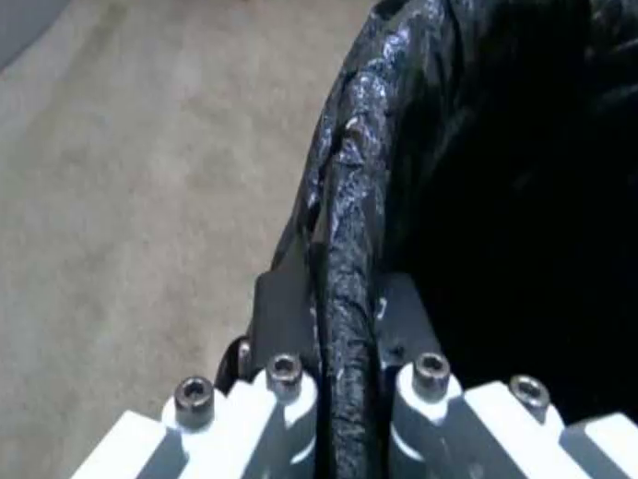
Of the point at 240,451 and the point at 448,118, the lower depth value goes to the point at 240,451.
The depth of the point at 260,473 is 7.2 centimetres.
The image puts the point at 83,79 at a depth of 84.0 centimetres.
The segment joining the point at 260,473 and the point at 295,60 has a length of 112.3 centimetres.
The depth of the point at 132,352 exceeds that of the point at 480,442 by 46.7 centimetres.
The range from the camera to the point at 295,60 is 113.4 centimetres.
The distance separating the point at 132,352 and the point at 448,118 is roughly 49.1 centimetres.
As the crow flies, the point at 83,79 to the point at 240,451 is 92.3 centimetres.
